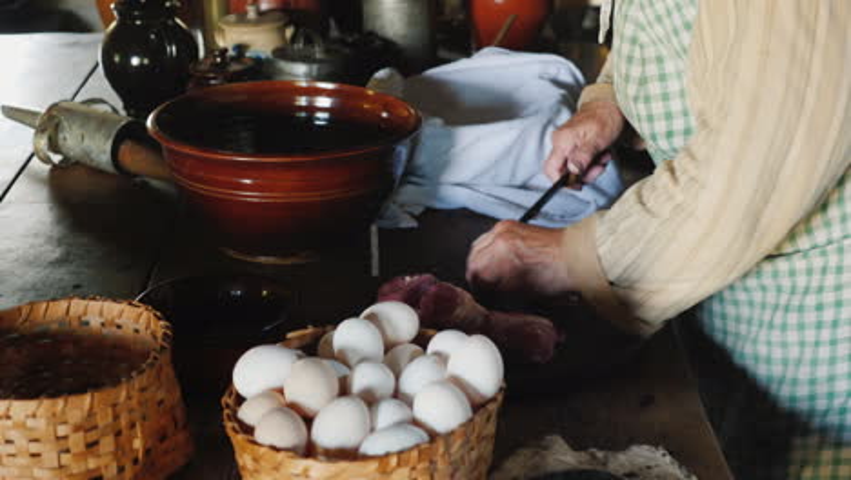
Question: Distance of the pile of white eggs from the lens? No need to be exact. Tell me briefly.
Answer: The z-distance from the camera to the pile of white eggs is 4 ft.

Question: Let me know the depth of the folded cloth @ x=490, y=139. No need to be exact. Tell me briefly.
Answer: The z-distance from the camera to the folded cloth @ x=490, y=139 is 6 ft.

